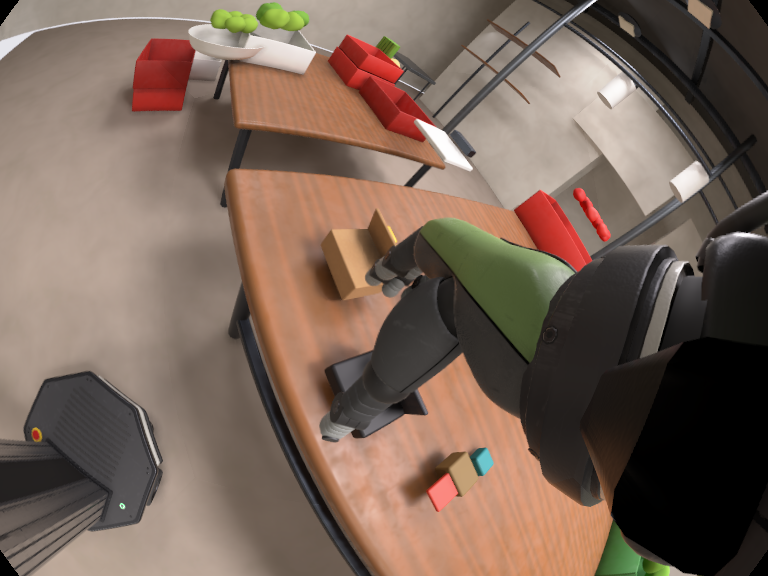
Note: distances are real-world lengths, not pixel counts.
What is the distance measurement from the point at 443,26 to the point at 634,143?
445.9 centimetres

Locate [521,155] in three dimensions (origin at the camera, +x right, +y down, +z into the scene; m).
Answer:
(2.249, -2.167, 3.850)

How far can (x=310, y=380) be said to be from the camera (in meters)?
0.411

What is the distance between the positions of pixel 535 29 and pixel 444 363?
19.692 ft

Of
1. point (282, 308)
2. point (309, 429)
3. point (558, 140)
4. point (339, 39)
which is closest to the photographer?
point (309, 429)

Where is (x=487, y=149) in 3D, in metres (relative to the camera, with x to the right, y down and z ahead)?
(1.813, -2.425, 4.267)

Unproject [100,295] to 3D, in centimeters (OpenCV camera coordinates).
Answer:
(-123.0, 3.3, 76.9)

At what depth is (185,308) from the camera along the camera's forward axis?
3.338 feet

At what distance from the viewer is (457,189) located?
337.4 cm

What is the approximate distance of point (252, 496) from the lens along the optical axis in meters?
0.813

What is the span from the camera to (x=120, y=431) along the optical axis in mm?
495

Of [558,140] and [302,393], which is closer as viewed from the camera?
[302,393]

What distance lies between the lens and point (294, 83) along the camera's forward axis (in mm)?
1278

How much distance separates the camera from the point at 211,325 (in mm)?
1063

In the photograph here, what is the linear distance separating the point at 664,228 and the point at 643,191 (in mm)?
1241

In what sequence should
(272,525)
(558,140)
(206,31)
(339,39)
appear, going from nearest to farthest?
(272,525) < (206,31) < (558,140) < (339,39)

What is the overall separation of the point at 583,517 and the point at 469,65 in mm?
6300

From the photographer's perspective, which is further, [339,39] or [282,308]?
[339,39]

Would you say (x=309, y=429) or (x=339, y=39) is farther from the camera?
(x=339, y=39)

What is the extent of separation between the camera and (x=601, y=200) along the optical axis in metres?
3.707

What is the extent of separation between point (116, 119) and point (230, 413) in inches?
82.66

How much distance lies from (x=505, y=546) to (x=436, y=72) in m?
7.606

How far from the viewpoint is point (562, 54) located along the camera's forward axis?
9.105 feet
